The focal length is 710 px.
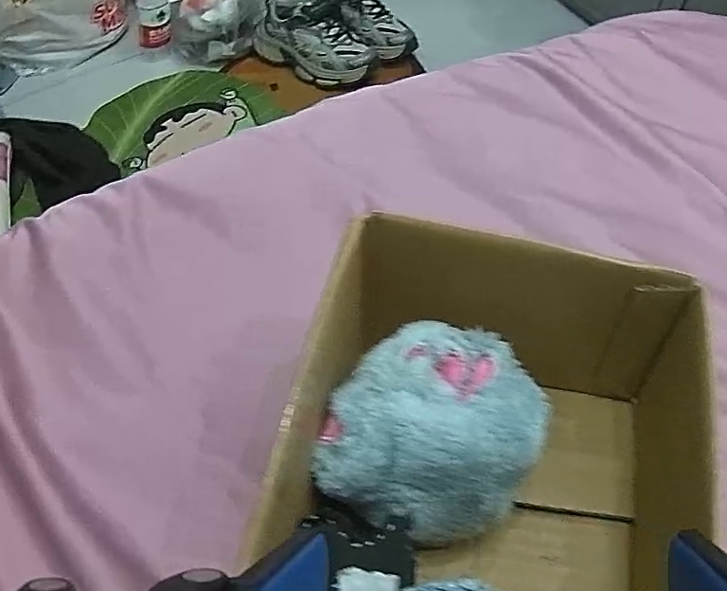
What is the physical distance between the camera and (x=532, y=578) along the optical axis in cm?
28.4

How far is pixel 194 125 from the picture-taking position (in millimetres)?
1150

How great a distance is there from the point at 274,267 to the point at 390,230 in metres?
0.110

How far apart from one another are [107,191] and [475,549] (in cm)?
30.5

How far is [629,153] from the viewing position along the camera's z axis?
1.541 feet

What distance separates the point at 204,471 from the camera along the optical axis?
0.315 m

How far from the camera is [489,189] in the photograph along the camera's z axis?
1.428ft

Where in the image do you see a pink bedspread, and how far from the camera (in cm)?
(33, 425), 31.4 cm

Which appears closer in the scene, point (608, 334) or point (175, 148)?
point (608, 334)

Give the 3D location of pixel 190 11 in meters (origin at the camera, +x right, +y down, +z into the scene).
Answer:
(-0.336, -0.525, 1.214)

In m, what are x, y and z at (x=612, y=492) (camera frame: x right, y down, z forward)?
(0.115, 0.092, 0.306)

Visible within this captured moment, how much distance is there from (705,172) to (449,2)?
1172mm

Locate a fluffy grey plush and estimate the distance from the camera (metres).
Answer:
(428, 443), 0.258 metres

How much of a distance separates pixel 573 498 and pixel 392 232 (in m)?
0.146

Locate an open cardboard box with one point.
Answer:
[683,405]

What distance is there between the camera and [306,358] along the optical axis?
25.2cm

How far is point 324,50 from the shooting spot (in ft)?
3.890

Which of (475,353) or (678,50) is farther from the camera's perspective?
(678,50)

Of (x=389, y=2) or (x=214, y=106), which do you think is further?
(x=389, y=2)

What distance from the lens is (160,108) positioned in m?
1.176

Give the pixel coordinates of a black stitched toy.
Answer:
[356, 577]
